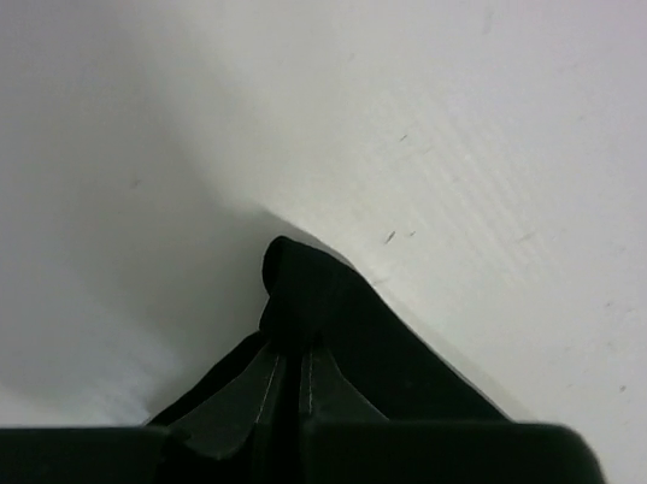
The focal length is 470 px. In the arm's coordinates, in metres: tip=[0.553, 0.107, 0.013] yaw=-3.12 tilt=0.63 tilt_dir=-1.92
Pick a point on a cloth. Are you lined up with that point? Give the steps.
Cloth: pixel (301, 289)
Spot straight below the gripper: (294, 345)
Error right in the image ≈ 0.002 m
Error up in the image ≈ 0.019 m
Image right, in the arm's axes = (cos(yaw), sin(yaw)) = (cos(-3.12), sin(-3.12)) = (-1.000, -0.022)
Image up, in the arm's axes = (-sin(yaw), cos(yaw)) = (0.022, -1.000)
Move = error right × image right + error up × image up = 0.002 × (-1.000, -0.022) + 0.019 × (0.022, -1.000) = (-0.002, -0.019) m
Goal = tip + move = (0.553, 0.107) + (-0.002, -0.019) = (0.551, 0.088) m
Length of the move = √((-0.002)² + (-0.019)²) = 0.019 m
Lined up (within 0.02 m)? 0.019 < 0.02, so yes
